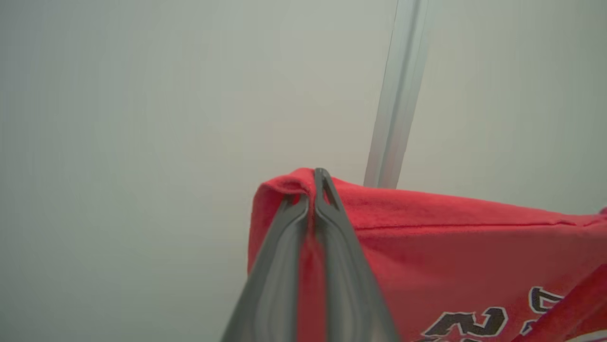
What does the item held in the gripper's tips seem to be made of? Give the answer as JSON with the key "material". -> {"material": "fabric"}
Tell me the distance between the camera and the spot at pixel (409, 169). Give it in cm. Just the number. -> 39.7
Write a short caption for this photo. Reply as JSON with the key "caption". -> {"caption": "A gripper pinching the edge of a red cloth in front of a pale, plain background"}
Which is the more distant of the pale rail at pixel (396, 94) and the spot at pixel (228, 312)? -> spot at pixel (228, 312)
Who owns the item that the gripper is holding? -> Can't tell from the photo.
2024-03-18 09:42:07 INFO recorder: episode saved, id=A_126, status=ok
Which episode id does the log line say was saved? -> A_126
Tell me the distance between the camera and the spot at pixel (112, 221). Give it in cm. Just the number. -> 33.9
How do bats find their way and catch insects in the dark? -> Many bats make high-pitched calls and listen for the echoes.
